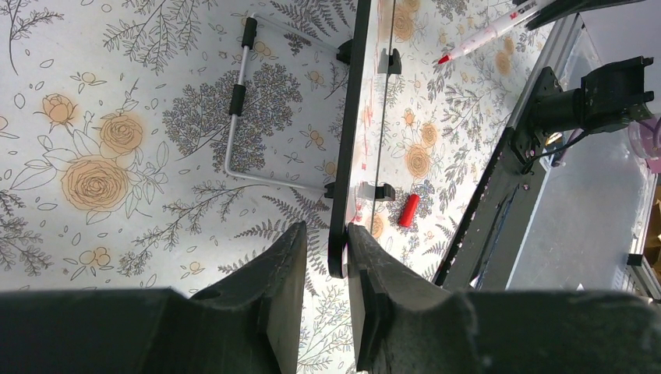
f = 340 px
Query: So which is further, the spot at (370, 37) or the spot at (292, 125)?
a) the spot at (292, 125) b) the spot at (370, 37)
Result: a
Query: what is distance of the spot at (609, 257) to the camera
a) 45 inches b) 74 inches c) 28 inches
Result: c
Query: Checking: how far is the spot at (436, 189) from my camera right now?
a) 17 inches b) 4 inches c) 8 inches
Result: a
